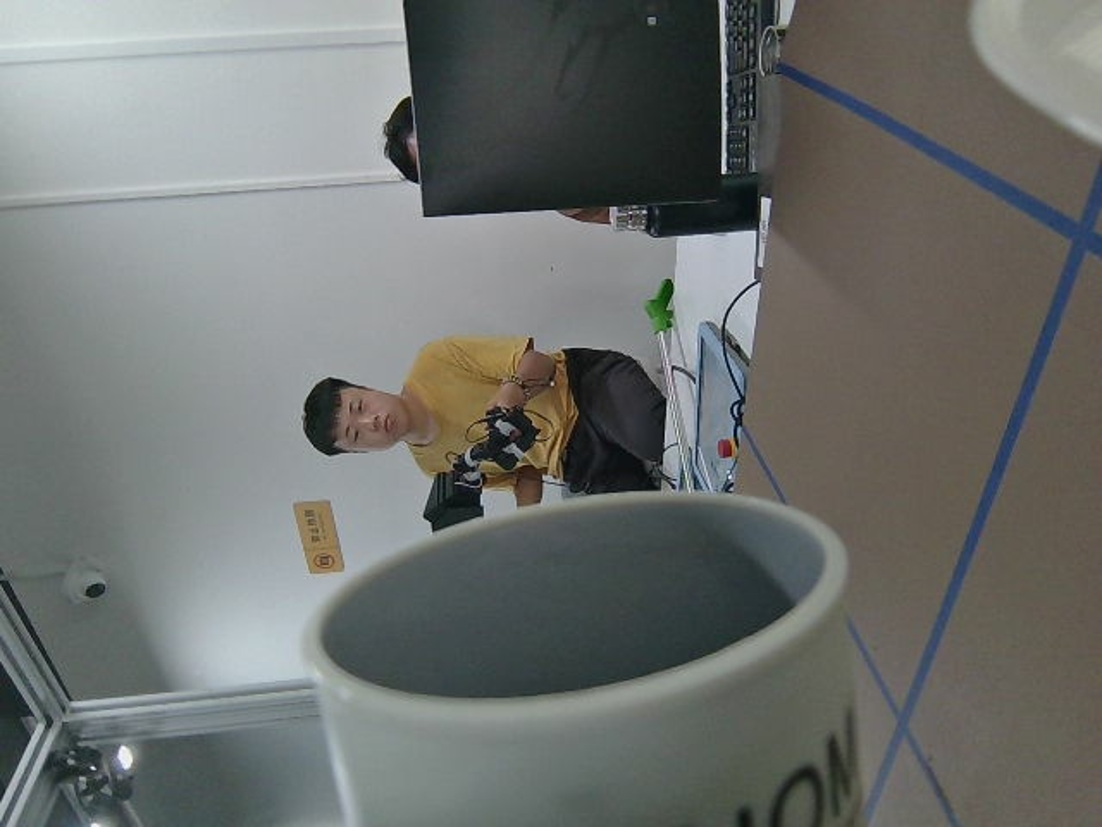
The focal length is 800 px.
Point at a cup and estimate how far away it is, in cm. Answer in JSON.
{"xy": [610, 659], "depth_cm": 16.3}
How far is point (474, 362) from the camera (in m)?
2.234
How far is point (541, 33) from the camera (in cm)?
78.5
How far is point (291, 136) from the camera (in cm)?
253.0
